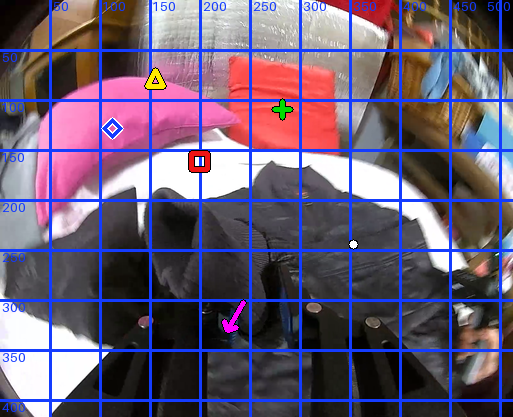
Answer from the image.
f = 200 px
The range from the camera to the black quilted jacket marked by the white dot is 29.1 cm.
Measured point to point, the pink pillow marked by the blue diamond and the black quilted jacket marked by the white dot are 41.5 cm apart.
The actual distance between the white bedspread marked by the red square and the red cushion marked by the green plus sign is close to 36.1 cm.
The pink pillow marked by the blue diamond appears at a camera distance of 20.8 cm.
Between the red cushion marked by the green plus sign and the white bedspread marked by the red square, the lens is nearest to the white bedspread.
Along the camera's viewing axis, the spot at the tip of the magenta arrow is 6.6 cm out.
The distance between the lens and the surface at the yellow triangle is 53.1 cm.
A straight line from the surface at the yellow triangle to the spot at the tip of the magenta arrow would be 82.9 cm long.
